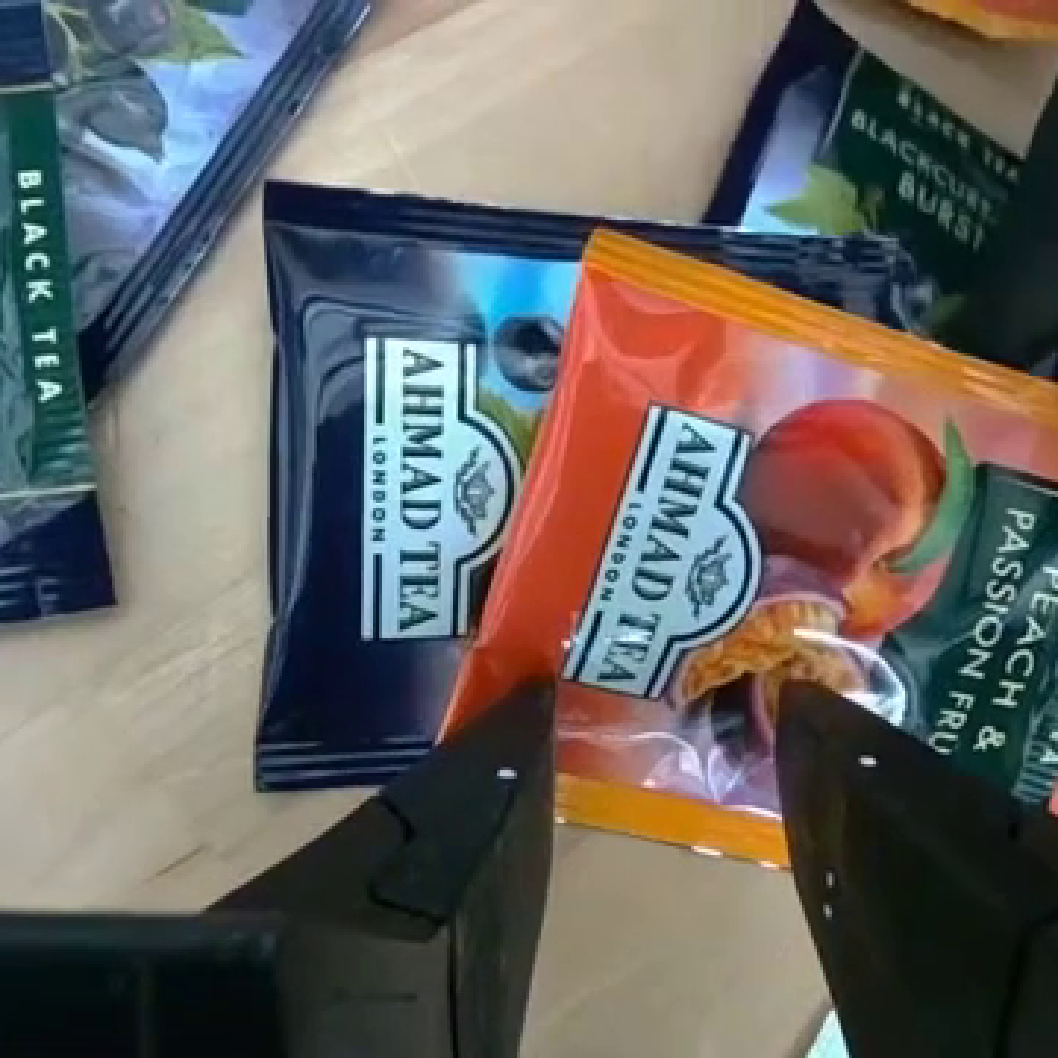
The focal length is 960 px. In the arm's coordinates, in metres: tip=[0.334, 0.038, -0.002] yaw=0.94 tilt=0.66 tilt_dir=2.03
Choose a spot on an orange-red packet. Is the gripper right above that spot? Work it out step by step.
Orange-red packet: pixel (836, 509)
Going straight down, the gripper lands at: (655, 705)
Error right in the picture ≈ 0.015 m
Error up in the picture ≈ 0.020 m
Picture right, in the arm's axes = (cos(yaw), sin(yaw)) = (cos(0.94), sin(0.94)) = (0.590, 0.808)
Picture up, in the arm's axes = (-sin(yaw), cos(yaw)) = (-0.808, 0.590)
Move = error right × picture right + error up × picture up = 0.015 × (0.590, 0.808) + 0.020 × (-0.808, 0.590) = (-0.007, 0.024) m
Goal = tip + move = (0.334, 0.038) + (-0.007, 0.024) = (0.327, 0.062) m
Length of the move = √((-0.007)² + 0.024²) = 0.025 m
Lined up (within 0.02 m)? 0.025 ≥ 0.02, so no
